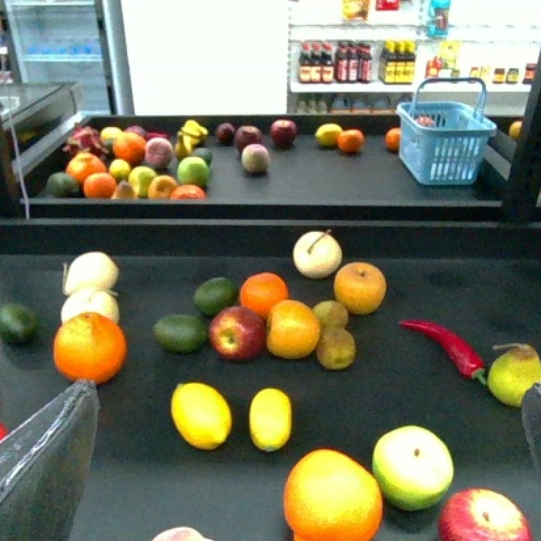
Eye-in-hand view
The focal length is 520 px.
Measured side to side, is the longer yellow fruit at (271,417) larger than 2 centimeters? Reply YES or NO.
YES
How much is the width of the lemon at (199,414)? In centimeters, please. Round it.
About 7 centimeters
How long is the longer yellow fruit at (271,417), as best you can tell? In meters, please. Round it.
About 0.08 meters
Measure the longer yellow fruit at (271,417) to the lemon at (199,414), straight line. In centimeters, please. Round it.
About 8 centimeters
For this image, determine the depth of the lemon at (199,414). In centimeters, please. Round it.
About 61 centimeters
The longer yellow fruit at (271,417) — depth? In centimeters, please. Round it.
About 61 centimeters
